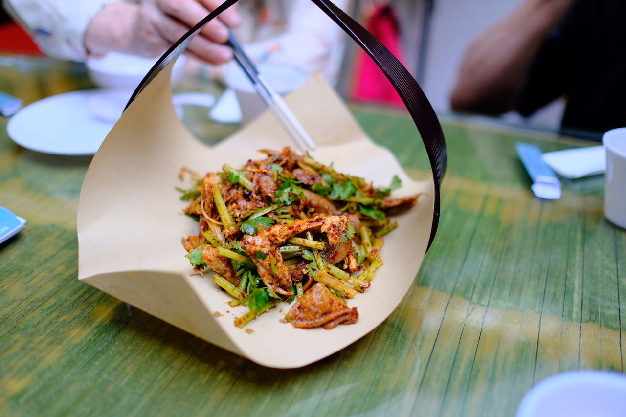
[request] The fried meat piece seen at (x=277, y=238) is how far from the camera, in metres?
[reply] about 0.424 m
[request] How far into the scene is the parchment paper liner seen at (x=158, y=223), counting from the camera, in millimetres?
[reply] about 477 mm
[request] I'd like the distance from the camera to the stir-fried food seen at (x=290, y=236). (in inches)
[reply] about 17.2 in
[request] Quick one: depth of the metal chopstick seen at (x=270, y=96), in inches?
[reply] about 21.6 in
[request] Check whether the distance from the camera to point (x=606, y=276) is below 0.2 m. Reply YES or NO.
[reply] NO
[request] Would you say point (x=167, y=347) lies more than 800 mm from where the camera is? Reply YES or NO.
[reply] NO
